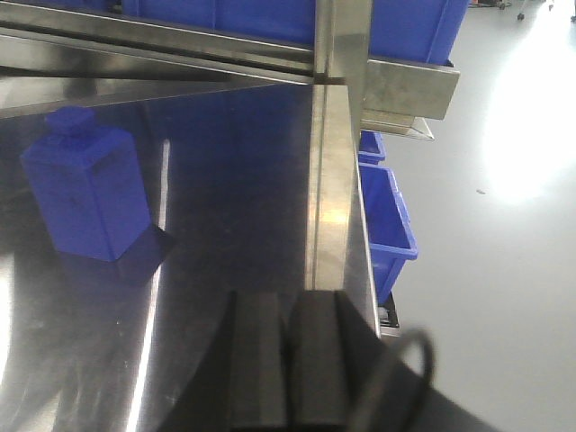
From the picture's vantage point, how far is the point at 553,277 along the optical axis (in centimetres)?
165.7

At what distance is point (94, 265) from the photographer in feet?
0.909

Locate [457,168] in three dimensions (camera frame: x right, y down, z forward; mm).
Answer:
(838, -161, 2200)

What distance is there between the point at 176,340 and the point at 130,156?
117mm

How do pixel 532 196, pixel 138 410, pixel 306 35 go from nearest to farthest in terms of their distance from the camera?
pixel 138 410 < pixel 306 35 < pixel 532 196

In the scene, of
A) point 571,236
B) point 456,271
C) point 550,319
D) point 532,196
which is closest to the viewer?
point 550,319

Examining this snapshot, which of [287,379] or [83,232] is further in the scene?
[83,232]

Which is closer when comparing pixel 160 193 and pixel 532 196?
pixel 160 193

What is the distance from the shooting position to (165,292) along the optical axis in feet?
0.853

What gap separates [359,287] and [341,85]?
13.77 inches

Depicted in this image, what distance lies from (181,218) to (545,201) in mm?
2111

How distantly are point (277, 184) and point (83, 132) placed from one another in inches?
6.08

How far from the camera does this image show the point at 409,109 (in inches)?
24.08

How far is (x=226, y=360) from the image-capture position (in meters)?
0.085

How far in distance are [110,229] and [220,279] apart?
0.242 ft

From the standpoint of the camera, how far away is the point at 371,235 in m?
1.190

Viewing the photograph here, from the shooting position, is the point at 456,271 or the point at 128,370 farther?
the point at 456,271

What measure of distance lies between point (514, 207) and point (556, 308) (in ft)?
1.844

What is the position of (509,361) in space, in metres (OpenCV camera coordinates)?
(0.678, 0.489, 1.366)

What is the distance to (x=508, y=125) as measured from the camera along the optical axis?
2571 millimetres

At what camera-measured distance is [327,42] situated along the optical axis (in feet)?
1.736

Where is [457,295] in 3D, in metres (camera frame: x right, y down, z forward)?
(0.598, 0.332, 1.571)

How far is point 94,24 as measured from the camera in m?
0.578
